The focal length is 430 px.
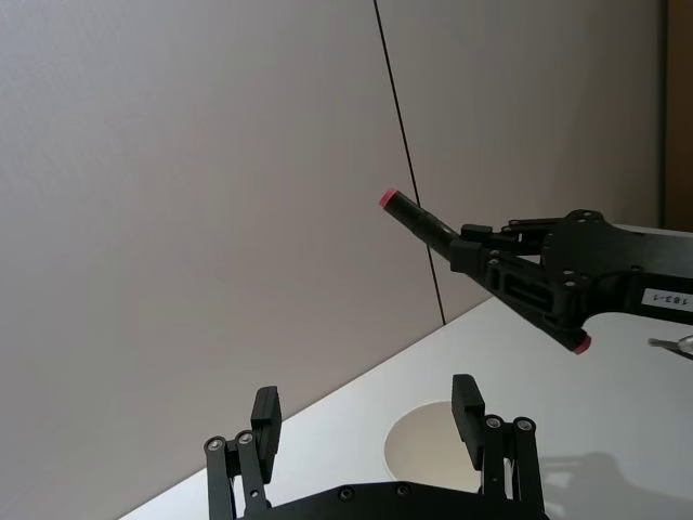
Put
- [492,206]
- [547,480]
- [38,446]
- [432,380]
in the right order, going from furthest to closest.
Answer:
1. [492,206]
2. [432,380]
3. [38,446]
4. [547,480]

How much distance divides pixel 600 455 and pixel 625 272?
26.9 cm

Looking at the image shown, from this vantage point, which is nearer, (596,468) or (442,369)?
(596,468)

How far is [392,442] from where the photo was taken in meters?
0.31

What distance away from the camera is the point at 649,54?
0.75m

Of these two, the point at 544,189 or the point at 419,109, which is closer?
the point at 419,109

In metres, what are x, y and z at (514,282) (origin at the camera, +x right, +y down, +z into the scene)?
(0.085, 0.015, 0.216)

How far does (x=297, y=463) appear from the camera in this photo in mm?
451

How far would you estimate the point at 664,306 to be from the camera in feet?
0.65

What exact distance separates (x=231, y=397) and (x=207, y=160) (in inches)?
10.55

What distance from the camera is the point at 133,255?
16.39 inches

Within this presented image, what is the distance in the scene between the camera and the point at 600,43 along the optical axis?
684 mm

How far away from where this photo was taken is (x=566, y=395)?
45.1 centimetres

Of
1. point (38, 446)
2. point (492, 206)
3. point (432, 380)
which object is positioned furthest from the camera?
point (492, 206)

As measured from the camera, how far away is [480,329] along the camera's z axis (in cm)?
59.4

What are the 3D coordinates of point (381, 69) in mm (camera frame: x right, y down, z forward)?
(40, -220, 510)

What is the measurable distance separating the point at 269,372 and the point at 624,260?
0.41 metres

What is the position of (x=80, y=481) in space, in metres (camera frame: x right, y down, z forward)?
(-0.272, 0.231, 0.429)

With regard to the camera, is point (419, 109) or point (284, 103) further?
point (419, 109)

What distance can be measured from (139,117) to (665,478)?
1.837ft

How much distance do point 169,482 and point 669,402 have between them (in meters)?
0.54

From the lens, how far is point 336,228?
52.0 centimetres

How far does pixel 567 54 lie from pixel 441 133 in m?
0.27
